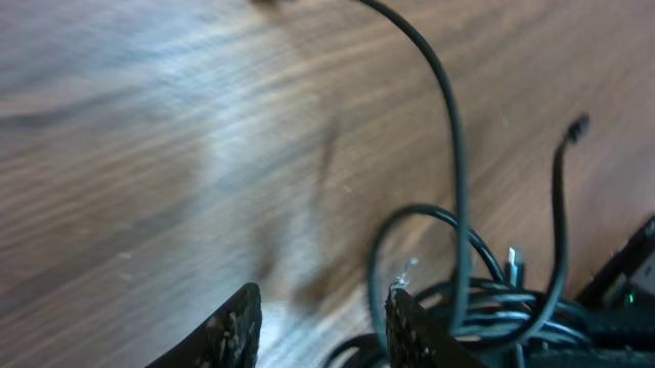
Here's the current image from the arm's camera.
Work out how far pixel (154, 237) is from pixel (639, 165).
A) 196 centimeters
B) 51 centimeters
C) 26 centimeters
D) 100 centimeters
B
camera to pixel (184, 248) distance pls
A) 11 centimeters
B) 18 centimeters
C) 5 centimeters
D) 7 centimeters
B
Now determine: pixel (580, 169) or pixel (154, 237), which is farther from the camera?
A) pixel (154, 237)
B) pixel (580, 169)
B
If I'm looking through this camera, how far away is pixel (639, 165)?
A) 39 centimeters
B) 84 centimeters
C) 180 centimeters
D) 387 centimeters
A
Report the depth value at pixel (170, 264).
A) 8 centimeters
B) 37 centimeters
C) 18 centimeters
C
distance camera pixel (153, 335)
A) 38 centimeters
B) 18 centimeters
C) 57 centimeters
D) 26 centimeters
B
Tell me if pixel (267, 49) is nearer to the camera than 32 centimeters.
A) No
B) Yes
B
